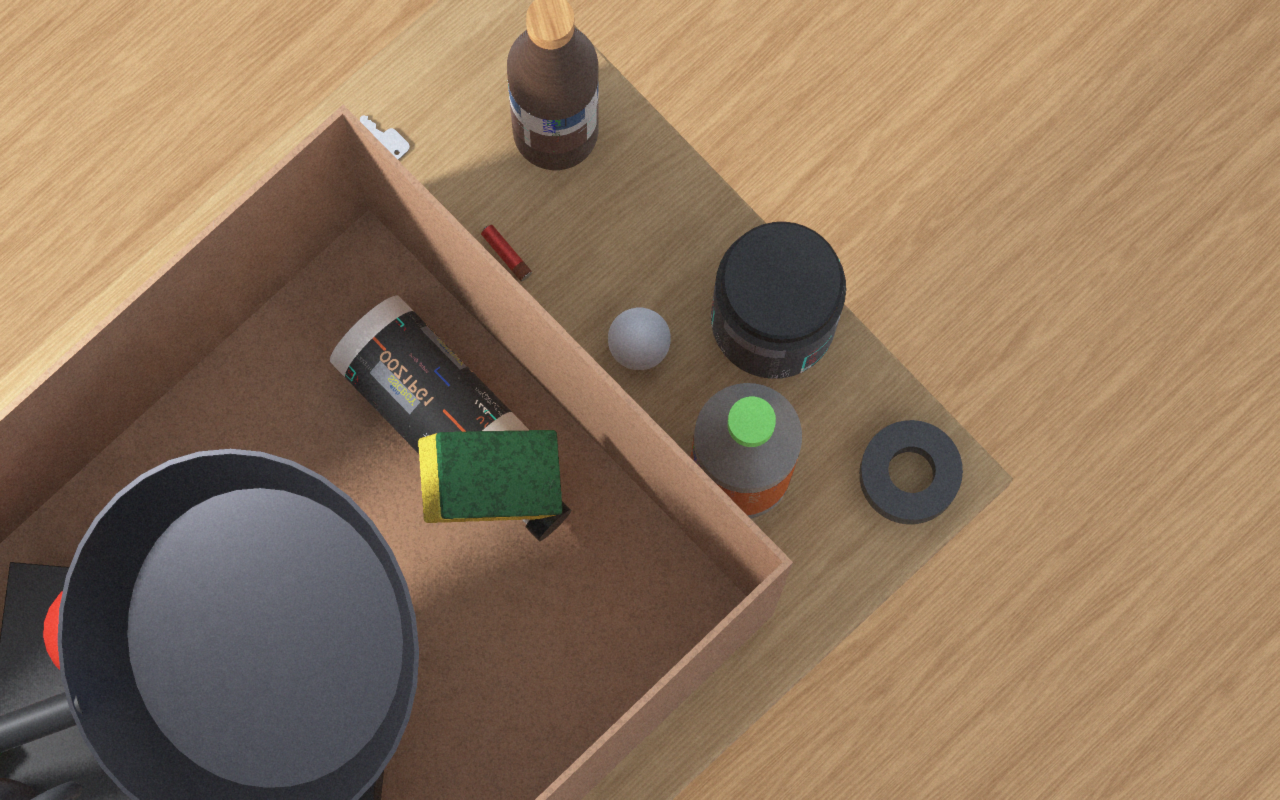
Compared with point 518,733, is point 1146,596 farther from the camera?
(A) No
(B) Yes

(B)

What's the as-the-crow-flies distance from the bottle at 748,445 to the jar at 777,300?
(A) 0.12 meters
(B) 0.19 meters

(A)

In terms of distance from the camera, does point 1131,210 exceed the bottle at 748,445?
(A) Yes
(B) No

(A)

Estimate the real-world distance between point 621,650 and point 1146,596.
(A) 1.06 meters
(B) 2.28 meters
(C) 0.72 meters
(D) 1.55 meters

(A)

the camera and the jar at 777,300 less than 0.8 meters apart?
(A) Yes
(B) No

(B)

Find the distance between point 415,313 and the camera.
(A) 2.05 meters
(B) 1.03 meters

(A)

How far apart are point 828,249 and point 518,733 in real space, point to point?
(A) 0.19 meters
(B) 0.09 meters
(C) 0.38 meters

(C)

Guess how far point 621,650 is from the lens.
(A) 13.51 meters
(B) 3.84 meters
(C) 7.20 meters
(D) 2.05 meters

(D)

